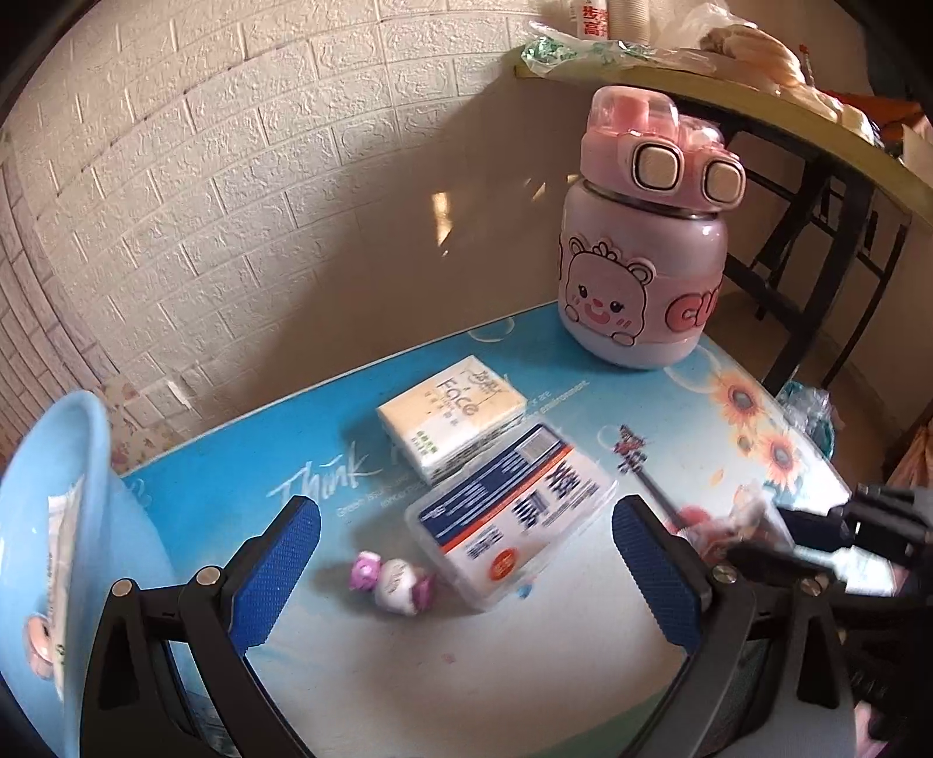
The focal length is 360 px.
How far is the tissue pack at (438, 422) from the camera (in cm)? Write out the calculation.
Physical span ≈ 6.3 cm
Endpoints: (401, 450), (501, 377)
Span in pixels = √((501 − 401)² + (450 − 377)²) = 124 px
Depth = focal length × physical span ÷ span in pixels = 360 × 6.3 ÷ 124 = 18.3 cm
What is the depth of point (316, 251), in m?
0.526
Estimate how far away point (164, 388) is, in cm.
56.7
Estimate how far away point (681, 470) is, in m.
0.160
